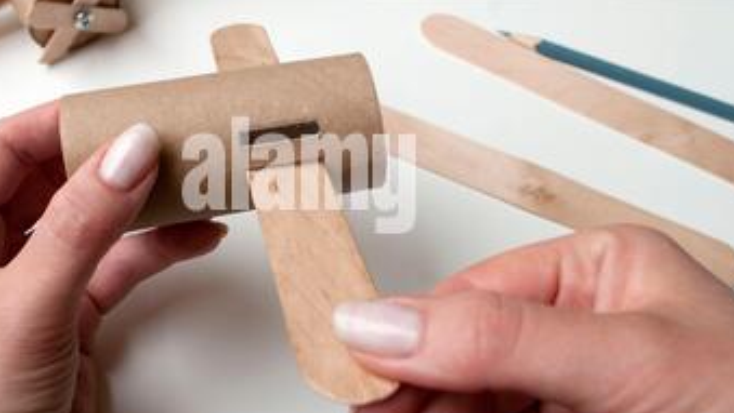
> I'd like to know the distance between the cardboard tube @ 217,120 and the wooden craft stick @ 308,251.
5.3 cm
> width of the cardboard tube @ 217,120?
4.4 cm
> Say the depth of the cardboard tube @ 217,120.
36.9 cm
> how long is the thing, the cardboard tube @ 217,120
10.0 cm
